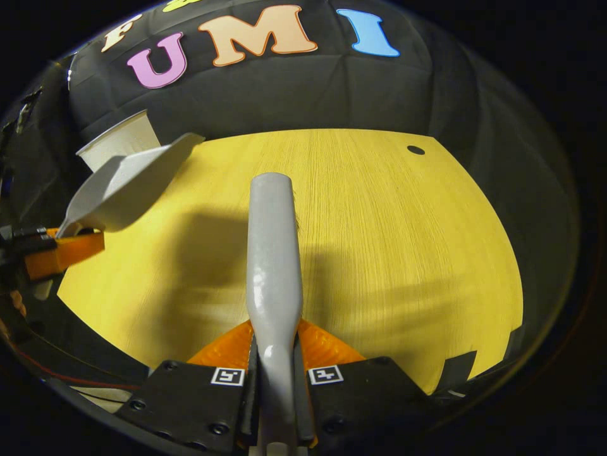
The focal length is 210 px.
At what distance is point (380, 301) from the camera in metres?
0.209

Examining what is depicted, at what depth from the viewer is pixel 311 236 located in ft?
0.908

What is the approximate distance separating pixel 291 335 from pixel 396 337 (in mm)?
158

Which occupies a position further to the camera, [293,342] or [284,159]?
[284,159]

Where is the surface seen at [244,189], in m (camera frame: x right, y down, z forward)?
(-0.108, -0.083, 0.358)

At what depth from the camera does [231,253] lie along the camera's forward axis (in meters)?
0.267

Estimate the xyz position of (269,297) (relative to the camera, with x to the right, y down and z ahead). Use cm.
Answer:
(-1.7, 4.1, 10.0)

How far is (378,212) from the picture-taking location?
0.294 meters

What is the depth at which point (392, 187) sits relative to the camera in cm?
33.2

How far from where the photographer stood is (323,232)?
0.916 ft

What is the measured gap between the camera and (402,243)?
0.834ft

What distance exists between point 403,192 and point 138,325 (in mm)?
491

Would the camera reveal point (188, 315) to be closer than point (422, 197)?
Yes

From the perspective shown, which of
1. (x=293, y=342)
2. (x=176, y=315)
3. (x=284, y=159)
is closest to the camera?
(x=293, y=342)

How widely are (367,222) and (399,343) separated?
0.615ft

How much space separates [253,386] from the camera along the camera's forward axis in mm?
56

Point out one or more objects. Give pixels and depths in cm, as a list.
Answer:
- broom [273, 253]: 11.3 cm
- yellow wood-grain desktop [374, 240]: 26.1 cm

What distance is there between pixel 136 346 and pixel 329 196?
402 mm
